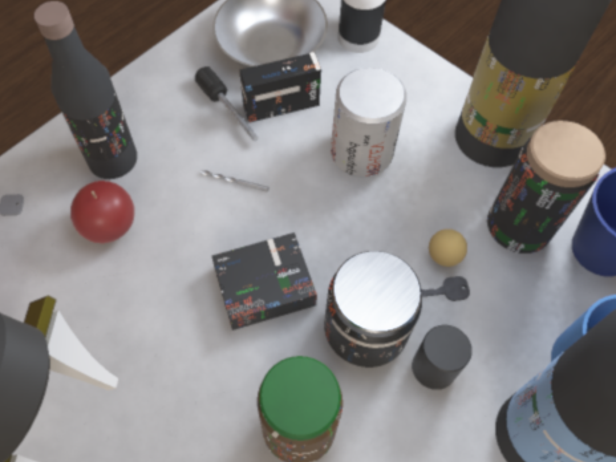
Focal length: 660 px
the can located at (367,121) distance from lens ... 677 mm
the bowl located at (270,24) distance from lens ... 876 mm
the ball located at (448,247) distance from lens ... 692 mm
the spot at (234,259) distance from lens ... 687 mm
the screwdriver located at (219,93) distance from lens ... 804 mm
the spot at (602,420) distance from lens ... 449 mm
